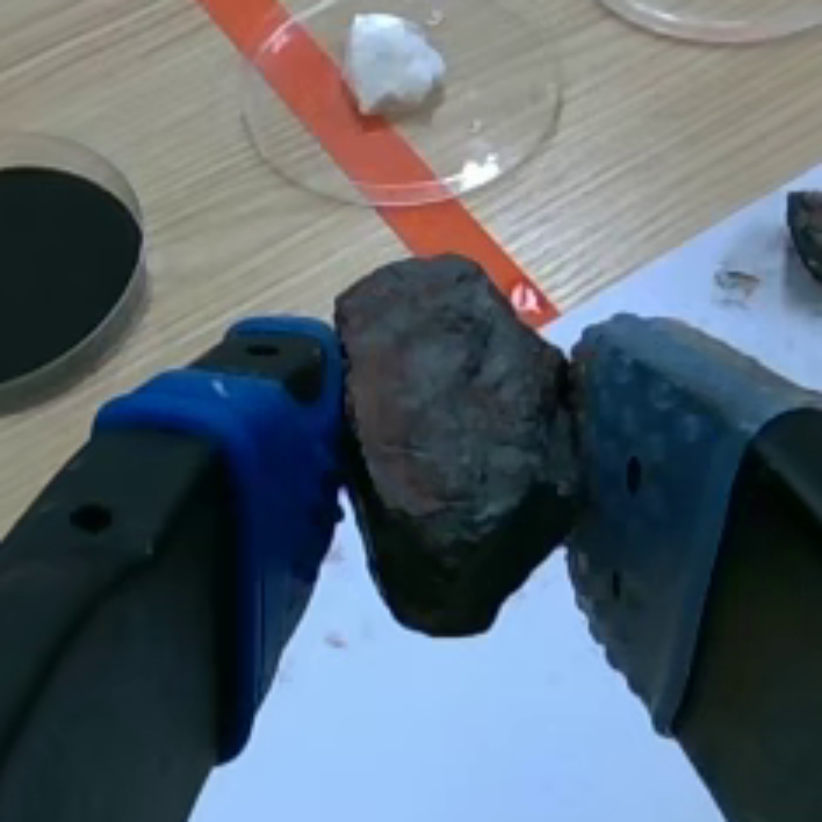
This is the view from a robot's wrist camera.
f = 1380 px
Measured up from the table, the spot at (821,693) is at 184 mm.
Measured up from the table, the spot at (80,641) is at 198 mm.
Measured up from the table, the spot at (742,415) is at 191 mm.
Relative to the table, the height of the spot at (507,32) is 0 mm.
